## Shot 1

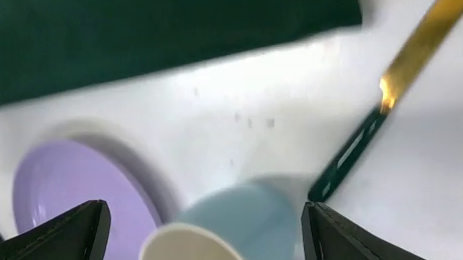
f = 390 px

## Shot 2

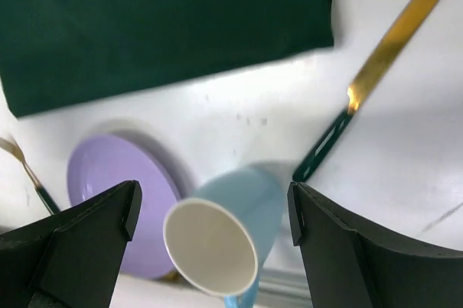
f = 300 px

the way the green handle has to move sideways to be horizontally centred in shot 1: left.
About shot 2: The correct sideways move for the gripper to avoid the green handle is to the left.
